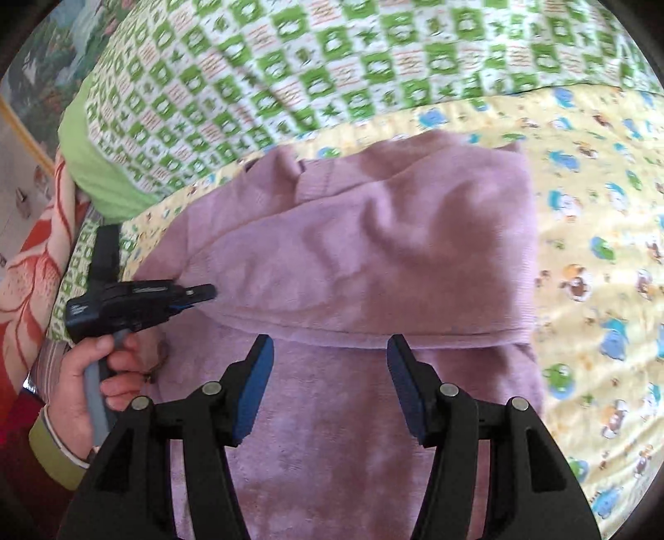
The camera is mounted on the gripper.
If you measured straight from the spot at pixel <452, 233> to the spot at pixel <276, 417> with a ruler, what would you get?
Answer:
Around 199 mm.
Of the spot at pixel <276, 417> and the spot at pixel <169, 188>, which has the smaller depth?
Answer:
The nearer one is the spot at pixel <276, 417>.
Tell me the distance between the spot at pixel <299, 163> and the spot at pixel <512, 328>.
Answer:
roughly 259 mm
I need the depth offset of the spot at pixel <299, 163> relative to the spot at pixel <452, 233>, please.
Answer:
Around 104 mm deeper.
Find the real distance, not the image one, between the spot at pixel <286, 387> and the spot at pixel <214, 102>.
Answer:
I get 367 mm.
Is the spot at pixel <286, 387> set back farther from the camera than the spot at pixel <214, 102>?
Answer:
No.
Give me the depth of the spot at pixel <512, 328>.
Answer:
121 mm, roughly.
